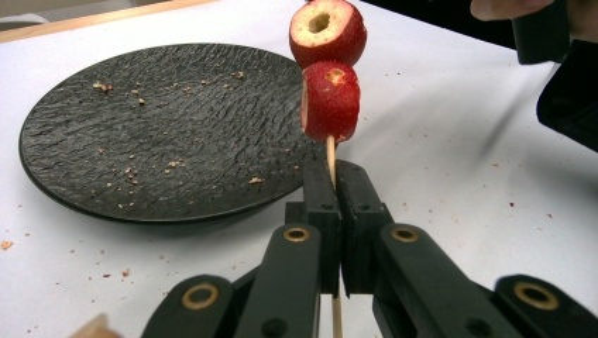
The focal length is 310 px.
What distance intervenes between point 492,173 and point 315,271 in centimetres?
21.9

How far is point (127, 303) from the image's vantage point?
140 mm

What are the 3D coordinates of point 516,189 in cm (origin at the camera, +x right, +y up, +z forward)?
(15.5, -1.4, 21.6)

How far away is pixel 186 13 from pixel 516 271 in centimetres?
44.2

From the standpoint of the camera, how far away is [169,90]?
0.821 feet

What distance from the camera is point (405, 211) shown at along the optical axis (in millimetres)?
193

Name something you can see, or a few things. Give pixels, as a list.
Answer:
- skewer (332,157)

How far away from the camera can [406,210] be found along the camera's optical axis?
7.64 inches

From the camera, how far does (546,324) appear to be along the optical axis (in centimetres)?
4.9

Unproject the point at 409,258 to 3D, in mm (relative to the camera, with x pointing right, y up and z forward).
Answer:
(22, -18, 62)

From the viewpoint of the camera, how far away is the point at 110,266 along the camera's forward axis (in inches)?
5.97

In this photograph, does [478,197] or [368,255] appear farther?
[478,197]

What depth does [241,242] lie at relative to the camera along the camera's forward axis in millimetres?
168

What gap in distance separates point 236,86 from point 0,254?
185 millimetres

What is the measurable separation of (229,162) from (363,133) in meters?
0.113

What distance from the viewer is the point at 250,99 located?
25.1 centimetres

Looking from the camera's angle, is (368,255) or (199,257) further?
(199,257)
